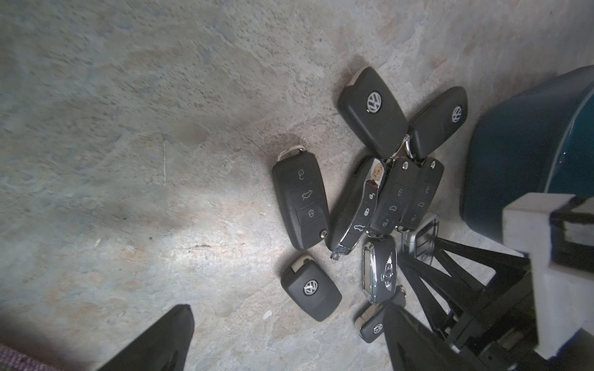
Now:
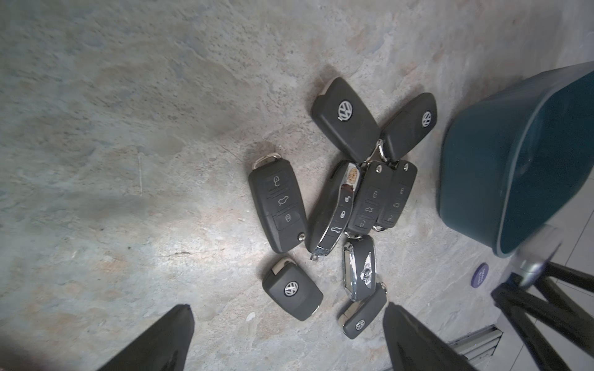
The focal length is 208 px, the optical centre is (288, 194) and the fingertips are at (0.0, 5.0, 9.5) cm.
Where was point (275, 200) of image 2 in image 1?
[299, 194]
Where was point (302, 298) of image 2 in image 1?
[321, 298]
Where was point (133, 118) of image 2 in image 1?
[159, 105]
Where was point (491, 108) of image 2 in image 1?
[527, 104]
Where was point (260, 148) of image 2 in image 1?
[285, 140]
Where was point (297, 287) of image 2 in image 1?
[317, 286]
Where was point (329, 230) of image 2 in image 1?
[352, 227]
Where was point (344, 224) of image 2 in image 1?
[367, 222]
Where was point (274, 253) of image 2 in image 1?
[294, 250]
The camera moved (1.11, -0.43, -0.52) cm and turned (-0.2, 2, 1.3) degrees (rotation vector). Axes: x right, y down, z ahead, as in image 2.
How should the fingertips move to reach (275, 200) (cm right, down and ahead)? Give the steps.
Same point in image 1: (299, 194)
Lens distortion: small
With the camera's turn undone = (299, 194) rotated by (0.2, -2, -1.3) degrees = (292, 193)
Shift in x = 292 - 275 = 17 px
Pixels from centre = 292 - 288 = 4 px
Depth = (focal length * move right - pixels from centre * move ahead) / shift = (208 * 1.11 - 4 * (-0.52)) / 17 = (230.88 - (-2.08)) / 17 = 232.96 / 17 = 13.7 cm
Right of the camera = (x - centre x) * depth / focal length = (275 - 288) * 13.7 / 208 = -0.9 cm
Down from the camera = (y - centre y) * depth / focal length = (200 - 194) * 13.7 / 208 = 0.4 cm
From the fingertips = (right, down, depth) - fingertips = (-0.9, 0.4, 13.7) - (0.0, 5.0, 9.5) = (-0.9, -4.6, 4.2) cm
Is that point where the fingertips would close? no
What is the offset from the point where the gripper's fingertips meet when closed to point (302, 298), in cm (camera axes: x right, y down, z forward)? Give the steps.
Same point in image 1: (321, 298)
Lens distortion: small
With the camera's turn undone = (321, 298) rotated by (0.2, -2, -1.3) degrees = (316, 296)
Shift in x = 316 - 302 = 14 px
Pixels from centre = 316 - 288 = 28 px
Depth = (focal length * move right - pixels from centre * move ahead) / shift = (208 * 1.11 - 28 * (-0.52)) / 14 = (230.88 - (-14.56)) / 14 = 245.44 / 14 = 17.5 cm
Right of the camera ≈ 1.2 cm
Down from the camera ≈ 8.3 cm
From the fingertips = (right, down, depth) - fingertips = (1.2, 8.3, 17.5) - (0.0, 5.0, 9.5) = (1.2, 3.3, 8.0) cm
Is that point where the fingertips would close? no
